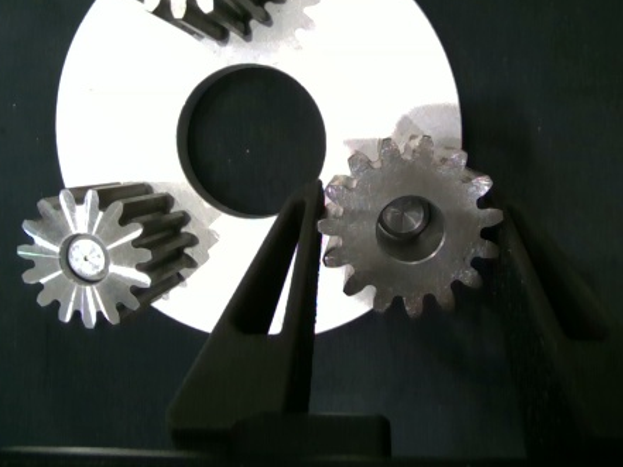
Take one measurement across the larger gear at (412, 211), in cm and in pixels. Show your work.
Physical size ≈ 3.7 cm
Opposite edges: (398, 296), (425, 137)
Size in the image = √((425 - 398)² + (296 - 137)²) = 161 px
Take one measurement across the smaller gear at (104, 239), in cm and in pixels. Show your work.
Physical size ≈ 3.9 cm
Opposite edges: (96, 187), (119, 321)
Size in the image = √((119 - 96)² + (321 - 187)²) = 136 px
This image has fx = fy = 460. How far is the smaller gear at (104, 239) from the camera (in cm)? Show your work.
Depth = focal length × physical size / size in the image = 460 × 3.9 / 136 = 13.2 cm
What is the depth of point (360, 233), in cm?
10.3
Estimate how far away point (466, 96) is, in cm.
14.9
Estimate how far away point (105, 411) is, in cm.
17.6
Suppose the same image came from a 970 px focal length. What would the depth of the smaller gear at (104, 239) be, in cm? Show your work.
Depth = focal length × physical size / size in the image = 970 × 3.9 / 136 = 27.8 cm
